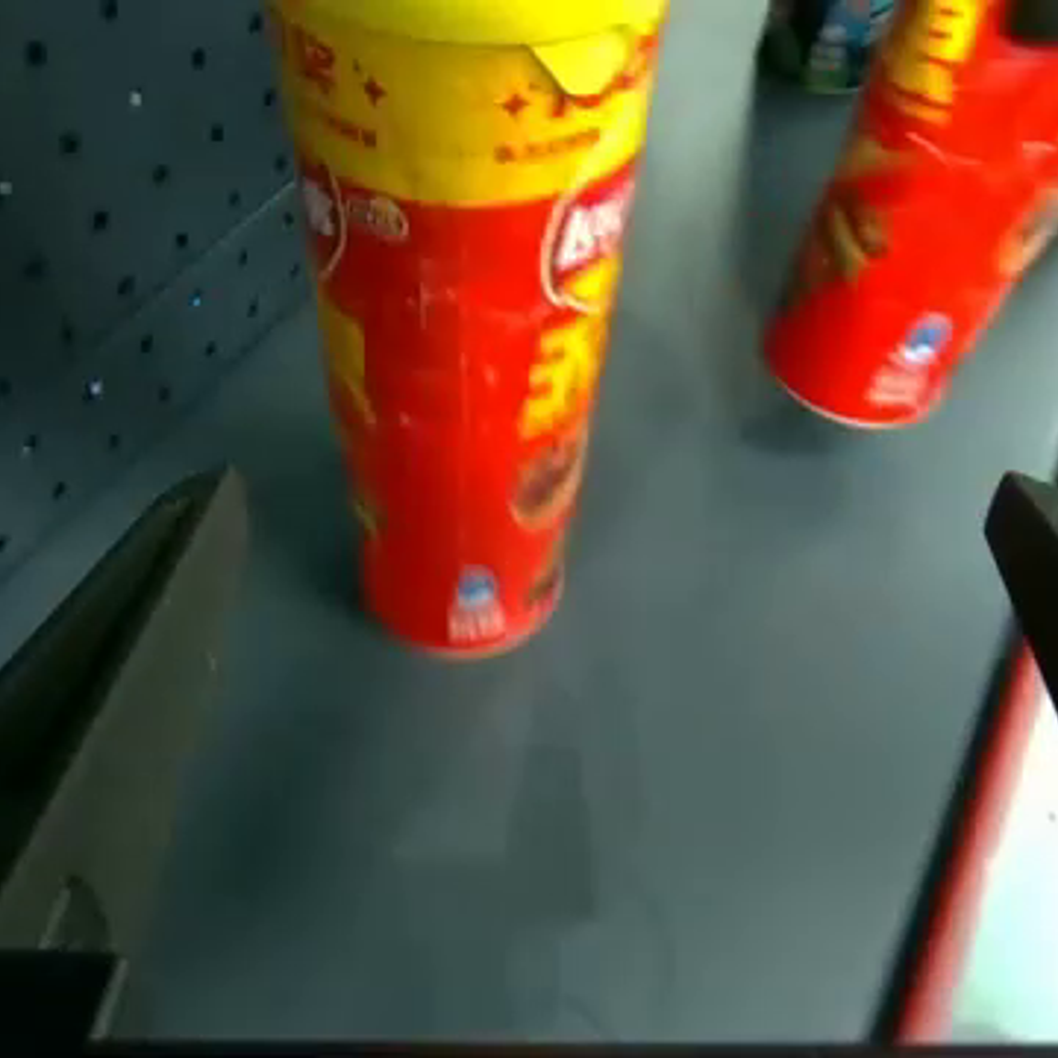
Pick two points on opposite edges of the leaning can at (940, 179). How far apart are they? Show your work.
Real size: about 6.5 cm
Edges: (859, 119), (1038, 252)
Size in the image = sqrt((1038 - 859)^2 + (252 - 119)^2) = 223 px
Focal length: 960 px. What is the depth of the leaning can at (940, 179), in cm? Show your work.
Depth = focal length * real size / size in the image = 960 * 6.5 / 223 = 28.0 cm
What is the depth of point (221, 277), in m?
0.329
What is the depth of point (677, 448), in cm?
34.0
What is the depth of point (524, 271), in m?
0.178
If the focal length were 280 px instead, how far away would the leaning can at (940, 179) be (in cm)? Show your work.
Depth = focal length * real size / size in the image = 280 * 6.5 / 223 = 8.2 cm
